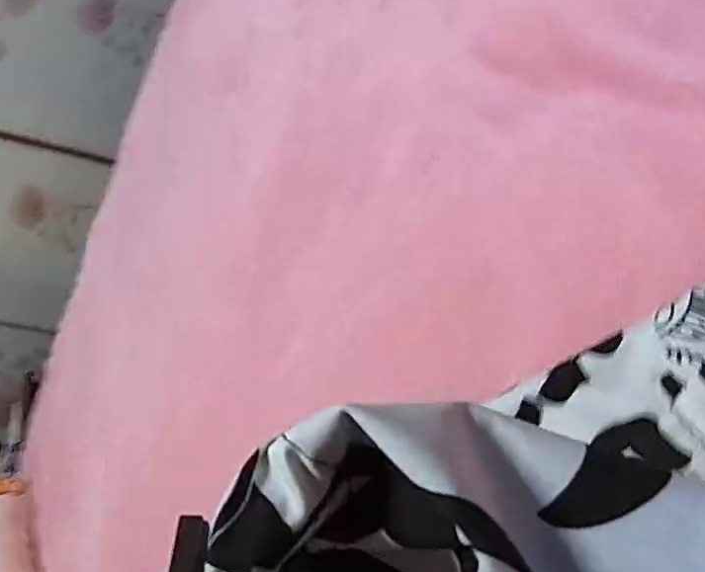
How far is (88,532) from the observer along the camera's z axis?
3.035 feet

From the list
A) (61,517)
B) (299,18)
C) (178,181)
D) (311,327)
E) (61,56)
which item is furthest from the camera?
(61,56)

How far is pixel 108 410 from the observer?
939 millimetres

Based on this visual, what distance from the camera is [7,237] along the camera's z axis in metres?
1.850

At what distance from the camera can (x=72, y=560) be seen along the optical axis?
974 millimetres

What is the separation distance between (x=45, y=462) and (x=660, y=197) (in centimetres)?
138.9

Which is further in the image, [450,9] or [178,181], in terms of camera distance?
[178,181]

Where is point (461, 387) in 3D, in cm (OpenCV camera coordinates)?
(6.8, 6.1, 36.9)

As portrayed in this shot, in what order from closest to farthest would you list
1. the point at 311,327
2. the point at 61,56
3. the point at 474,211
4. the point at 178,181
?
the point at 474,211 < the point at 311,327 < the point at 178,181 < the point at 61,56

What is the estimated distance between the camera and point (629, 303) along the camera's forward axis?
0.292m

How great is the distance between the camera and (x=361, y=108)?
528mm

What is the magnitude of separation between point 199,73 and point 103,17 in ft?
3.512

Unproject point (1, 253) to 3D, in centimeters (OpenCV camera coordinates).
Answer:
(-119.4, -14.5, 186.4)

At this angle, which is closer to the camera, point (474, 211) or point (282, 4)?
point (474, 211)

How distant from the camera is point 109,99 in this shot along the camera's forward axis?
181.3 centimetres

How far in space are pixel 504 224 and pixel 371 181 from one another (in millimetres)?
151

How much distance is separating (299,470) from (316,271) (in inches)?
16.77

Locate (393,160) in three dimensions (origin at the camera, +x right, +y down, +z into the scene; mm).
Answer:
(34, -99, 477)

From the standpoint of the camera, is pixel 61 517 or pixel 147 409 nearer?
pixel 147 409

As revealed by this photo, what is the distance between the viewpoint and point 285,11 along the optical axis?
706 millimetres

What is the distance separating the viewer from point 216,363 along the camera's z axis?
651mm

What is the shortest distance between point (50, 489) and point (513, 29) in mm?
1294

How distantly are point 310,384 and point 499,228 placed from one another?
211 mm
